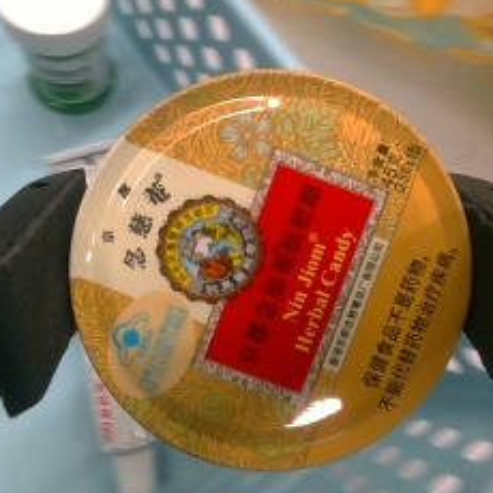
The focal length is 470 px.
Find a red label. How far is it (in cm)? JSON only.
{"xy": [314, 219], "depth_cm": 7.4}
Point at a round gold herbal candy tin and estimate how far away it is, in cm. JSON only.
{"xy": [271, 238], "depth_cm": 7.3}
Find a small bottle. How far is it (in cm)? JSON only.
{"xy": [54, 16], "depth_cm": 16.3}
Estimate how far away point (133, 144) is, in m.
0.07
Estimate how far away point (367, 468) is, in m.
0.16
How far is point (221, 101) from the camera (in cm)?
7.3
